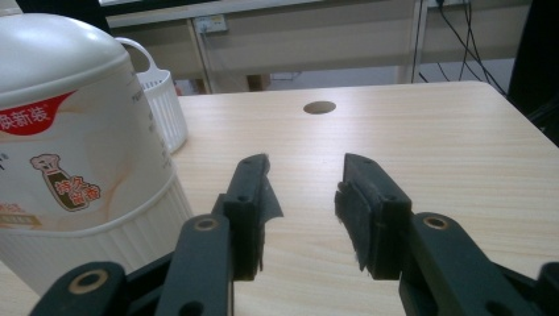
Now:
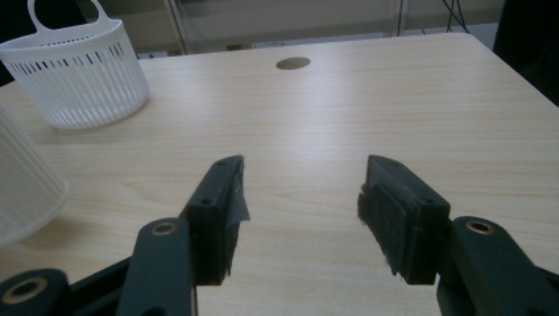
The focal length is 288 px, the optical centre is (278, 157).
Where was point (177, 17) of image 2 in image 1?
[201, 49]
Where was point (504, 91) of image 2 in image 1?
[524, 145]
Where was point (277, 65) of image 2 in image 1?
[304, 108]
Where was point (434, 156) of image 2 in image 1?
[459, 210]
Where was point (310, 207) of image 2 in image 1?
[345, 257]
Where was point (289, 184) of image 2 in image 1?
[324, 233]
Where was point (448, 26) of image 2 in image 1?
[464, 61]
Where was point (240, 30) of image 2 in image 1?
[260, 62]
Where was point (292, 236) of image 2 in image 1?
[330, 285]
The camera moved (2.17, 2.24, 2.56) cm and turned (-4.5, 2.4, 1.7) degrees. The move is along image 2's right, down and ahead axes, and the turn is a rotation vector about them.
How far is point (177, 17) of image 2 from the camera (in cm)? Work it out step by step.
In image 1: (201, 49)
Lens distortion: small
Corrected for the turn = (201, 49) rotated by (4.5, -2.4, -1.7) degrees = (181, 23)
Parallax in y = 23 - 17 = 6 px, too small to triangulate
Depth by eye ≈ 159.7 cm
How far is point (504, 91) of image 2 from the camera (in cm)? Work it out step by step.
In image 1: (524, 145)
Lens distortion: small
Corrected for the turn = (524, 145) rotated by (4.5, -2.4, -1.7) degrees = (505, 116)
Parallax in y = 116 - 91 = 25 px
Pixels from centre = 116 - 157 = -41 px
Depth = (focal length · move down - pixels from centre · move ahead) / parallax = (288 · 2.24 - (-41) · 2.56) / 25 = (645.12 - (-104.96)) / 25 = 750.08 / 25 = 30.0 cm
